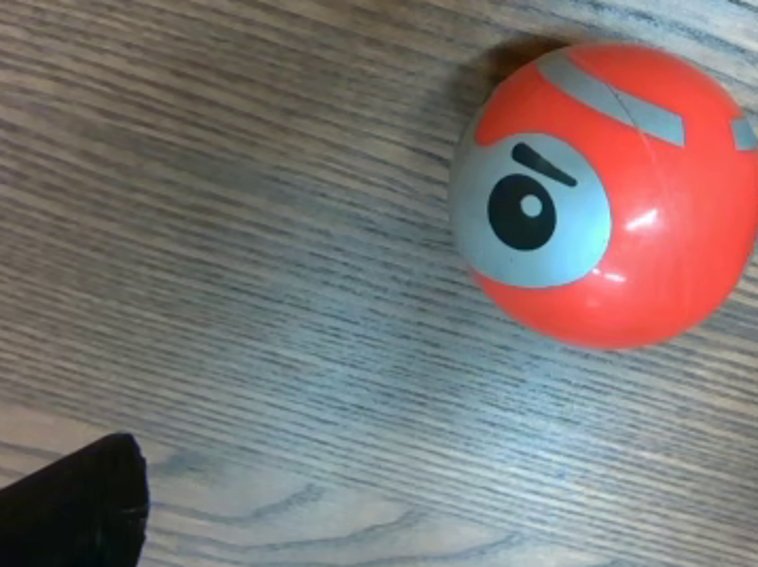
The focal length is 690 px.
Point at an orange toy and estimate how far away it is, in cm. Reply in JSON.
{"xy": [606, 174], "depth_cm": 10.7}
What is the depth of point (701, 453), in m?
0.19
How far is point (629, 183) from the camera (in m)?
0.11
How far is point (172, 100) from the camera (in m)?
0.16
